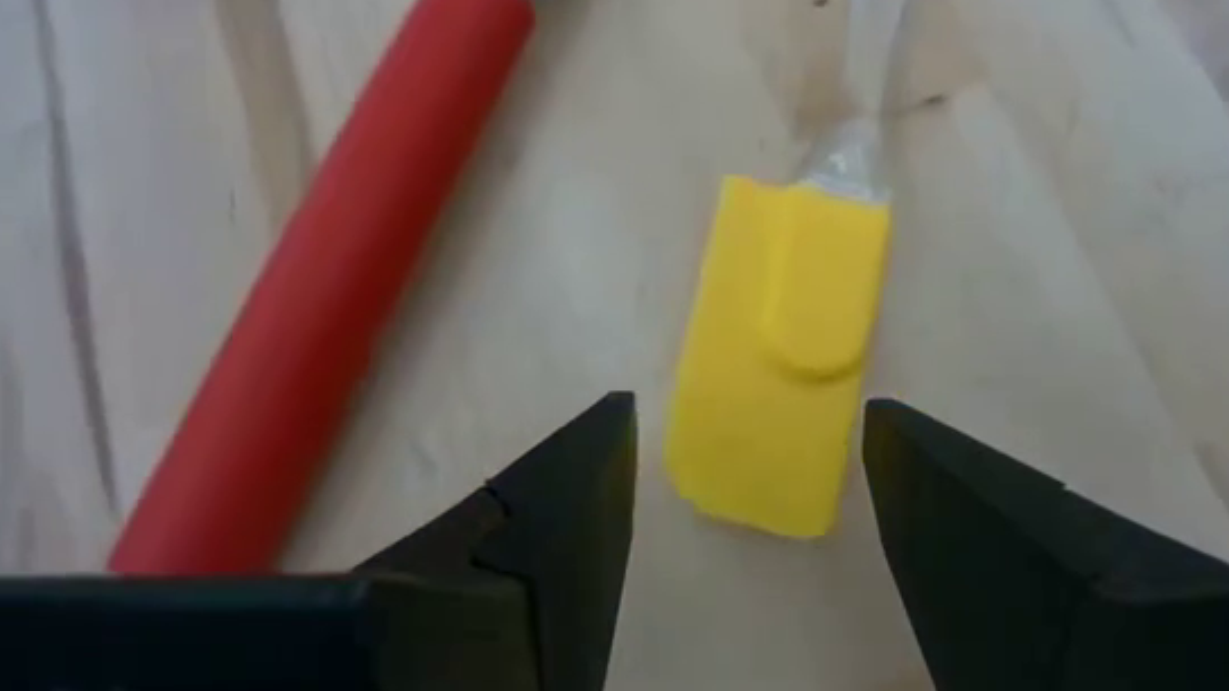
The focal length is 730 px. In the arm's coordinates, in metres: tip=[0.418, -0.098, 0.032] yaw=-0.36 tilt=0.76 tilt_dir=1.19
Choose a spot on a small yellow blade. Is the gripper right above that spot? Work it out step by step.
Small yellow blade: at (787, 299)
Where the gripper would land: (745, 446)
Error right in the image ≈ 0.008 m
Error up in the image ≈ 0.027 m
Image right, in the arm's axes = (cos(yaw), sin(yaw)) = (cos(-0.36), sin(-0.36)) = (0.936, -0.352)
Image up, in the arm's axes = (-sin(yaw), cos(yaw)) = (0.352, 0.936)
Move = error right × image right + error up × image up = 0.008 × (0.936, -0.352) + 0.027 × (0.352, 0.936) = (0.017, 0.022) m
Target = tip + move = (0.418, -0.098) + (0.017, 0.022) = (0.435, -0.076) m
Length of the move = √(0.017² + 0.022²) = 0.028 m
Lined up (within 0.02 m)? 0.028 ≥ 0.02, so no
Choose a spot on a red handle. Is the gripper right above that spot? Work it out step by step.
Red handle: at (215, 515)
Where the gripper would land: (745, 446)
Error right in the image ≈ -0.080 m
Error up in the image ≈ -0.013 m
Image right, in the arm's axes = (cos(yaw), sin(yaw)) = (cos(-0.36), sin(-0.36)) = (0.936, -0.352)
Image up, in the arm's axes = (-sin(yaw), cos(yaw)) = (0.352, 0.936)
Move = error right × image right + error up × image up = -0.080 × (0.936, -0.352) + (-0.013) × (0.352, 0.936) = (-0.079, 0.016) m
Target = tip + move = (0.418, -0.098) + (-0.079, 0.016) = (0.339, -0.082) m
Length of the move = √((-0.079)² + 0.016²) = 0.081 m
Lined up (within 0.02 m)? 0.081 ≥ 0.02, so no
